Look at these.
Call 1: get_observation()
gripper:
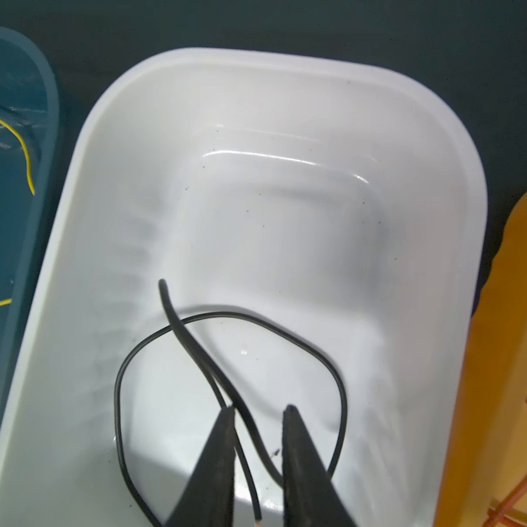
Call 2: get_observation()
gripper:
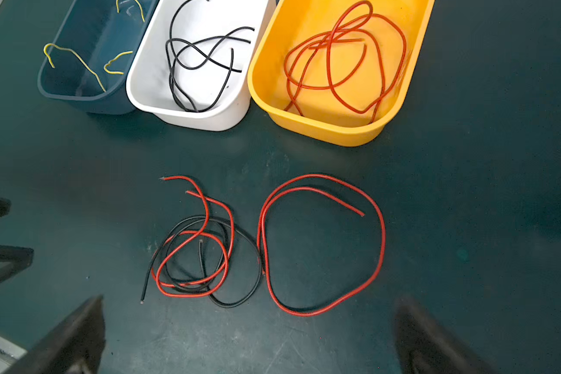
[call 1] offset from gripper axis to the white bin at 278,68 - right by 0.9 cm; up by 9.6 cm
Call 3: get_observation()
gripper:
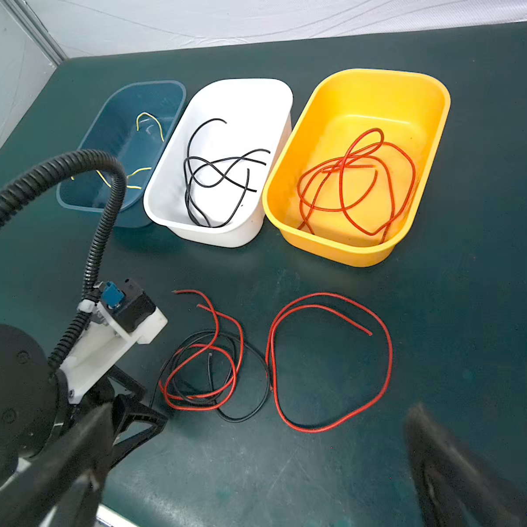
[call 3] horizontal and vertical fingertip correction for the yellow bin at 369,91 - right by 15.6 cm; up by 9.1 cm
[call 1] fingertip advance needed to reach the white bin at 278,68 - 7.5 cm
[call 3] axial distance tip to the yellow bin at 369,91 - 39.4 cm
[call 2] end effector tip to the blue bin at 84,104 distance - 41.1 cm
